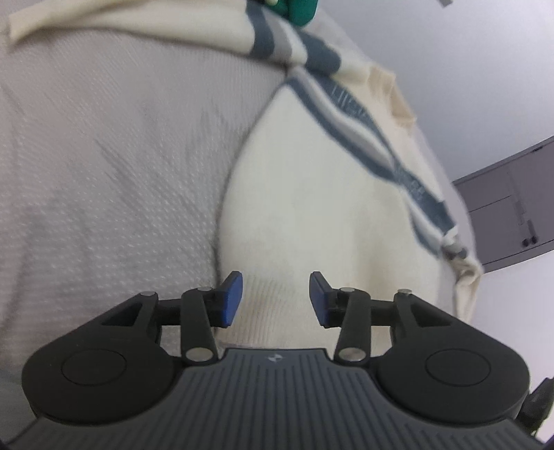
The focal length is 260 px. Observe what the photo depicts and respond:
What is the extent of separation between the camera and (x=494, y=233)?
1196 mm

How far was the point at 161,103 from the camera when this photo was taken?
0.211 meters

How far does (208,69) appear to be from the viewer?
26.2 centimetres

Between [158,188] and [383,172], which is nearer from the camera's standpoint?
[158,188]

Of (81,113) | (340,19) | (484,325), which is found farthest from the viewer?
(340,19)

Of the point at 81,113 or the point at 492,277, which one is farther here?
the point at 492,277

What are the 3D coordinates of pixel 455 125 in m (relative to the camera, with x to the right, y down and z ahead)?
(1.248, -0.720, 1.435)

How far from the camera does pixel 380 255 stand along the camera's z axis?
0.329 m

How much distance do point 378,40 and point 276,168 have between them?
5.209 feet

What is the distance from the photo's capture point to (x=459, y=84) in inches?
47.45

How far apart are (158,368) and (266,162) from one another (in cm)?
22.2

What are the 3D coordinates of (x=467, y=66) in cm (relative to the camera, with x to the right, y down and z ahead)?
(119.6, -102.2, 108.1)

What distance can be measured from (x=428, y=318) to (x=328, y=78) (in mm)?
452

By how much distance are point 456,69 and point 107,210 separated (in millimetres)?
1877

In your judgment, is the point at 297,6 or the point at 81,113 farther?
the point at 297,6

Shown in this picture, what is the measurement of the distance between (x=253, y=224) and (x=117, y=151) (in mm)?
132

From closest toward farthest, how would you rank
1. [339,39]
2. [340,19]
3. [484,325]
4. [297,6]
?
[297,6], [339,39], [484,325], [340,19]

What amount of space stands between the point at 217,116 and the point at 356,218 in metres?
0.205

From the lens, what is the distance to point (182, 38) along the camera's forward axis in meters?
0.234

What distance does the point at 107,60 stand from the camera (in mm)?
169

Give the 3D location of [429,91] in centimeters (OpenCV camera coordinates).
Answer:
(99.4, -89.8, 134.2)

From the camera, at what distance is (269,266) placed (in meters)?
0.212

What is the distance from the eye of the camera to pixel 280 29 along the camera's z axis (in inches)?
12.56
